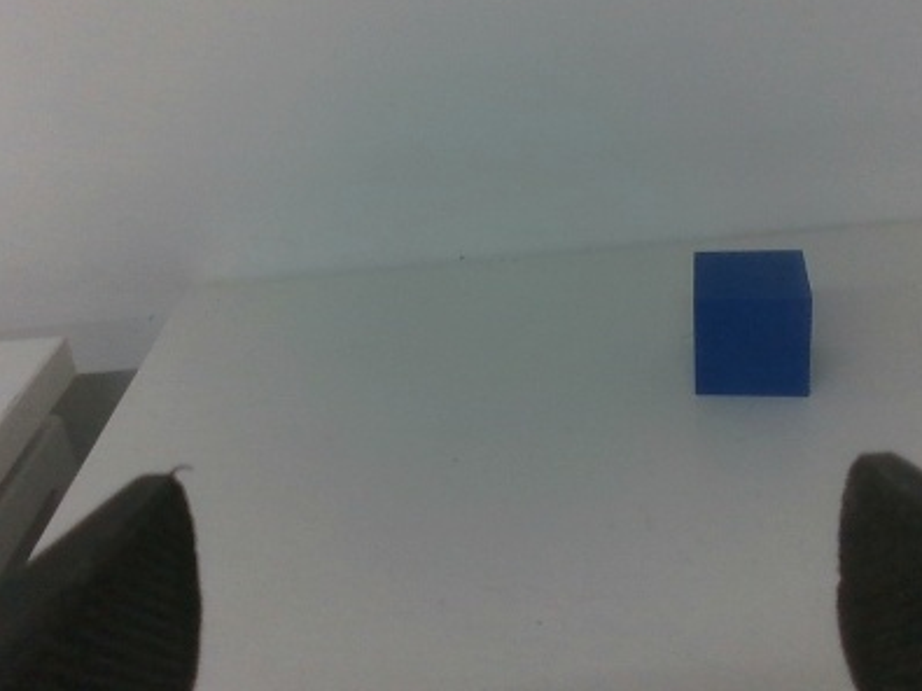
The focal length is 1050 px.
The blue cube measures 0.050 metres across.
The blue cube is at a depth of 0.468 metres.
